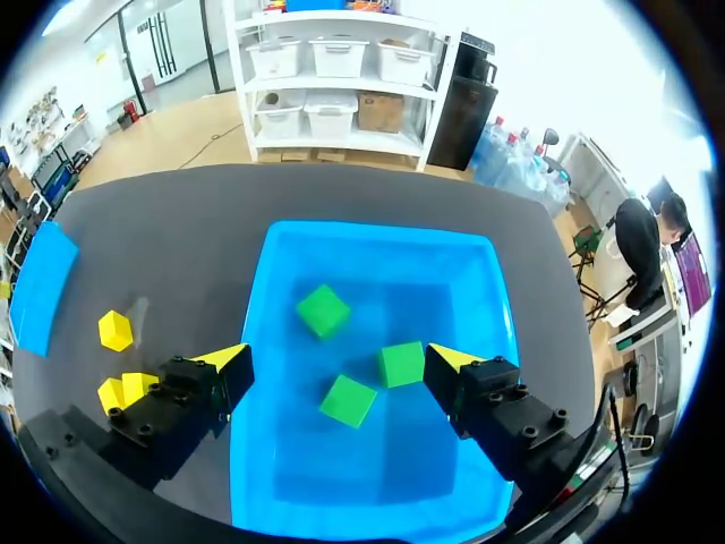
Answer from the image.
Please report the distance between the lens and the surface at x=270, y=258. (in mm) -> Around 147 mm.
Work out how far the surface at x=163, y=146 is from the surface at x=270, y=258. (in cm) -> Around 255.4 cm.
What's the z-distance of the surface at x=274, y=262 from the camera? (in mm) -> Around 154 mm.
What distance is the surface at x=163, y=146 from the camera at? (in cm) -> Around 160.4 cm.
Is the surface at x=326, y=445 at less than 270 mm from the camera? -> Yes.
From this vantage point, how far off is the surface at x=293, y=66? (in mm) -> Around 910 mm.
